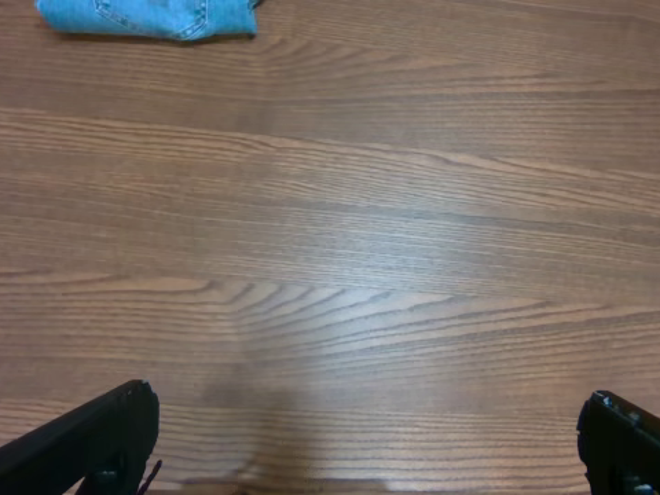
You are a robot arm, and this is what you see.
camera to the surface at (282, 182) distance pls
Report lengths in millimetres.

484 millimetres

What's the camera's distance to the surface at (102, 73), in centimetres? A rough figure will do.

50 centimetres

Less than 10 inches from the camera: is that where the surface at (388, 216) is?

No

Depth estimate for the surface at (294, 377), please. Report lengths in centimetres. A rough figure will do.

45 centimetres

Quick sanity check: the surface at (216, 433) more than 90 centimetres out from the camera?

No

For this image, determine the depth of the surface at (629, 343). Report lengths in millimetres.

467 millimetres

